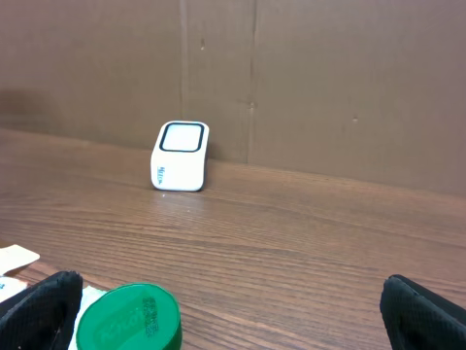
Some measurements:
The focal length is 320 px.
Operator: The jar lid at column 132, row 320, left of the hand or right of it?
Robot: left
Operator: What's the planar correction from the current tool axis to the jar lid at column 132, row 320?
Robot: Left by 0.066 m, down by 0.103 m.
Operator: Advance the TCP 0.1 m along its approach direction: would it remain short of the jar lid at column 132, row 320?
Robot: No.
